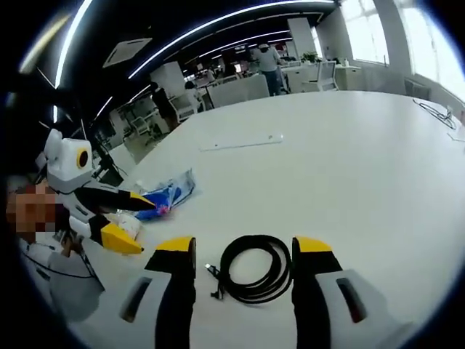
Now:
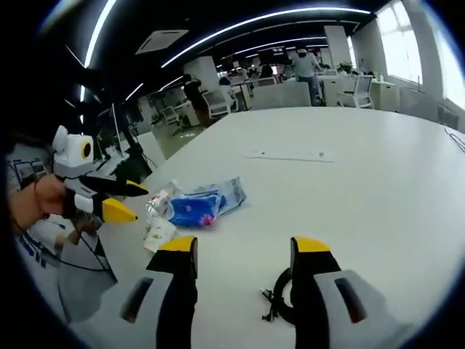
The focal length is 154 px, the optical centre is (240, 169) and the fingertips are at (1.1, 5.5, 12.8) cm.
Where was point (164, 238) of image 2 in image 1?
[130, 231]
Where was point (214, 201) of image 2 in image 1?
[168, 192]
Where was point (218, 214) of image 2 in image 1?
[172, 204]
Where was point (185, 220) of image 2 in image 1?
[146, 213]
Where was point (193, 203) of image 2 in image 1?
[153, 198]
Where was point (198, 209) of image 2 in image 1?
[157, 202]
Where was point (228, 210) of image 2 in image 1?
[182, 199]
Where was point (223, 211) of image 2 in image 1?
[177, 201]
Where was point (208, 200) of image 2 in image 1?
[164, 192]
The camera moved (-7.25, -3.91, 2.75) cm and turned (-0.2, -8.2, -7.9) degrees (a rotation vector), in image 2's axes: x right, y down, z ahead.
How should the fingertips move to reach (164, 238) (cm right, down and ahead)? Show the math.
Same point in image 1: (130, 231)
Lens distortion: noticeable, but triangulation still works here
Without the rotation = (130, 231) rotated by (0.2, 8.2, 7.9) degrees = (154, 212)
Disparity in y = 212 - 238 = -26 px
Pixels from centre = 212 - 169 = 43 px
Depth = (focal length * move down - pixels from centre * move ahead) / disparity = (154 * (-3.91) - 43 * 2.75) / (-26) = (-602.14 - 118.25) / (-26) = -720.39 / (-26) = 27.7 cm
Right of the camera ≈ -16.3 cm
Down from the camera ≈ 15.0 cm
Offset = (right, down, depth) - fingertips = (-16.3, 15.0, 27.7) - (1.1, 5.5, 12.8) = (-17.4, 9.5, 14.9) cm
Would the fingertips close on that exact spot? no
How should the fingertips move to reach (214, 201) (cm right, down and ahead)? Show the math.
Same point in image 1: (168, 192)
Lens distortion: too large to triangulate
Estimated depth ≈ 33.9 cm
Right of the camera ≈ -5.8 cm
Down from the camera ≈ 7.3 cm
Offset = (right, down, depth) - fingertips = (-5.8, 7.3, 33.9) - (1.1, 5.5, 12.8) = (-6.9, 1.8, 21.1) cm
Would the fingertips close on that exact spot? no
